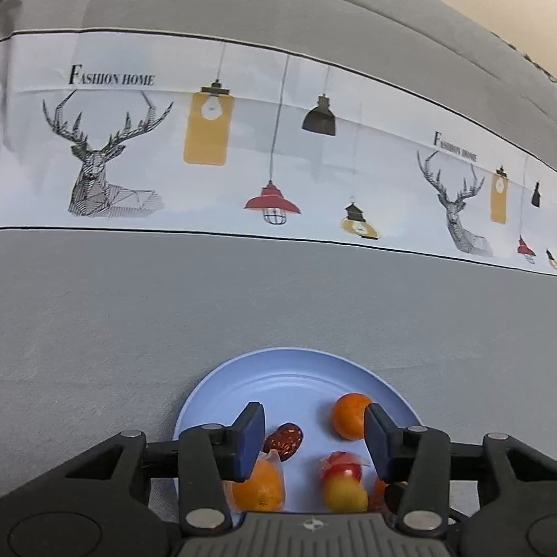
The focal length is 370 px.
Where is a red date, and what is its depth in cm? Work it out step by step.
Pixel: (284, 437)
Endpoints: (273, 431), (295, 453)
Size in the image = √((295 − 273)² + (453 − 431)²) = 31 px
Actual size ≈ 2.2 cm
Distance = focal length × actual size ÷ size in the image = 370 × 2.2 ÷ 31 = 26.3 cm
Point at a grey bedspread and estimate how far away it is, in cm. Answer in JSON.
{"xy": [79, 338], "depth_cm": 26.6}
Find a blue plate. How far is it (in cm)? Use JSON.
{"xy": [278, 373], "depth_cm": 29.9}
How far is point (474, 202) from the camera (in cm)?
68.9
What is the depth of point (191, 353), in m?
0.300
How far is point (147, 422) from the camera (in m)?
0.240
